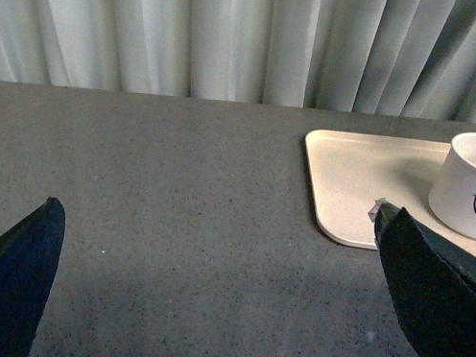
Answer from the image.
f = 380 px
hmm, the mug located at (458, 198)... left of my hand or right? right
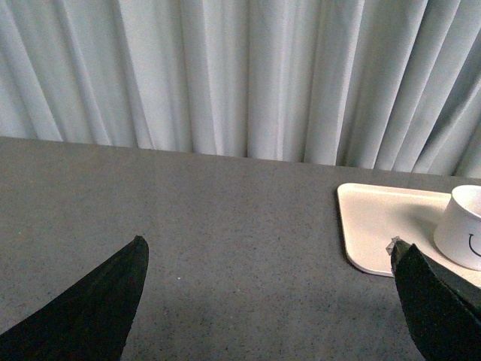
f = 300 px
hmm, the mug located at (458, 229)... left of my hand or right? right
